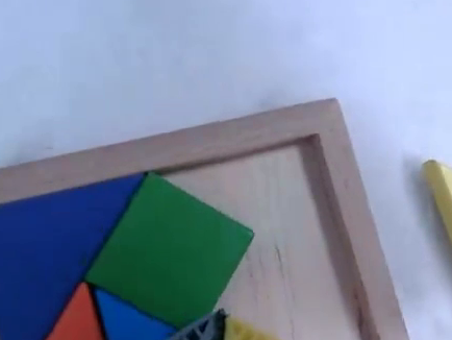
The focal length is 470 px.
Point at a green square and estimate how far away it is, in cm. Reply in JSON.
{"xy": [173, 252], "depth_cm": 13.2}
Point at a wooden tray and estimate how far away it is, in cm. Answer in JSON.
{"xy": [311, 284], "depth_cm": 14.8}
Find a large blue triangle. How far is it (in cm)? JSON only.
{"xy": [36, 245], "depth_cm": 12.7}
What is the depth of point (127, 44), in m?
0.141
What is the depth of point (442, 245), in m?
0.159
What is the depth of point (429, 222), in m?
0.159
